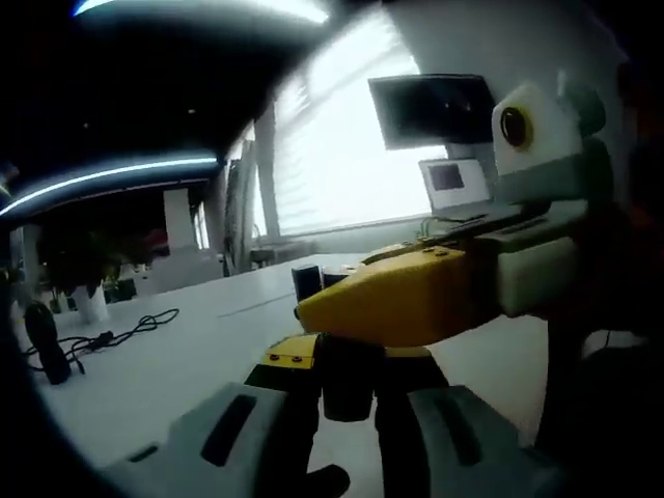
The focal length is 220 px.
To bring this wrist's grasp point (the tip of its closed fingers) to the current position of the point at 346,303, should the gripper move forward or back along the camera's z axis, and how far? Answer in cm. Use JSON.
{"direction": "back", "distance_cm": 6.1}

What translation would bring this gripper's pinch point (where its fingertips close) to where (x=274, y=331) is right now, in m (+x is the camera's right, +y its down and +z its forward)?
(-0.119, 0.122, 0.249)

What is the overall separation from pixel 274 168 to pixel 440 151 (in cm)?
190.3

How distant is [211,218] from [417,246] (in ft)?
18.039

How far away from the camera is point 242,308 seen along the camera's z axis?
52.9cm

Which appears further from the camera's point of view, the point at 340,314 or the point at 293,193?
the point at 293,193

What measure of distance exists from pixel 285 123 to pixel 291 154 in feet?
1.275

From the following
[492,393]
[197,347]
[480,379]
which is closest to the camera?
[492,393]

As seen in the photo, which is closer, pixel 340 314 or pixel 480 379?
pixel 340 314

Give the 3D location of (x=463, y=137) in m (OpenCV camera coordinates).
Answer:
(0.533, -0.439, 0.763)

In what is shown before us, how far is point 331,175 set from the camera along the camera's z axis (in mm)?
1732

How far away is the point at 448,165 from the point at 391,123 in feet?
1.042

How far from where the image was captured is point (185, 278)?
1143 millimetres

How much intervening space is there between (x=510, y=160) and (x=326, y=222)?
1.800 metres

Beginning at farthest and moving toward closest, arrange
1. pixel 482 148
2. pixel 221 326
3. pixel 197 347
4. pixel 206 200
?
pixel 206 200, pixel 482 148, pixel 221 326, pixel 197 347

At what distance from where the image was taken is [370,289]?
0.060m

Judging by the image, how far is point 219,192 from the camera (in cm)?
407.1

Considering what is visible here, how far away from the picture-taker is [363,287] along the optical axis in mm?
61

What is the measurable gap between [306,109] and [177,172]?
3.685 meters

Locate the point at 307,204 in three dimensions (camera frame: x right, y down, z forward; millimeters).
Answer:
(-298, -324, 2026)

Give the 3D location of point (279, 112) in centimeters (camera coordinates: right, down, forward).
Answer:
(-69.0, -146.2, 216.3)

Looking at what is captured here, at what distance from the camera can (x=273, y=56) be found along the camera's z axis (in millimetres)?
1906

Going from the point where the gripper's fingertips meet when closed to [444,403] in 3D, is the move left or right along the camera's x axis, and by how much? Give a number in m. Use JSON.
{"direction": "right", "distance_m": 0.037}

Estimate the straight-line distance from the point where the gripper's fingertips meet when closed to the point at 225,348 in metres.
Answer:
0.318

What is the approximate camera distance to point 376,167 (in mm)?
1406

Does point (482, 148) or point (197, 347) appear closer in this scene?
point (197, 347)

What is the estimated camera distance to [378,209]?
146.2 cm
